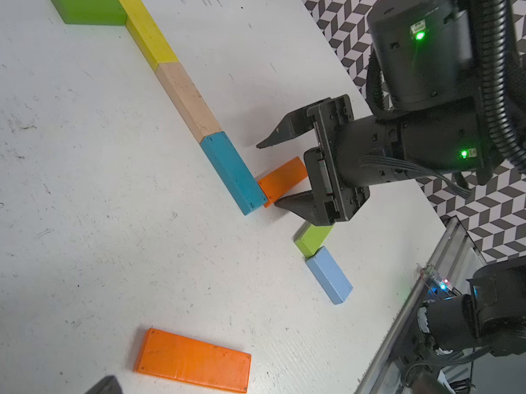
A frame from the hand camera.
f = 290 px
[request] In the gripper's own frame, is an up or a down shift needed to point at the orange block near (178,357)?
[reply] For pointing at the orange block near (178,357), the required vertical shift in the end effector's frame is down.
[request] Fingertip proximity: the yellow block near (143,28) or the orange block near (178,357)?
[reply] Out of the yellow block near (143,28) and the orange block near (178,357), the TCP is closer to the orange block.
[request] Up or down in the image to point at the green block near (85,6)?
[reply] Judging by the wrist camera, the tool tip reaches alignment with the green block near (85,6) by moving up.
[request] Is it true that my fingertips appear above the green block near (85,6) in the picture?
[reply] No.
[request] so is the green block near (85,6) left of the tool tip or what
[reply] Yes
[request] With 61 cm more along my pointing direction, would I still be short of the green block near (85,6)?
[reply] No
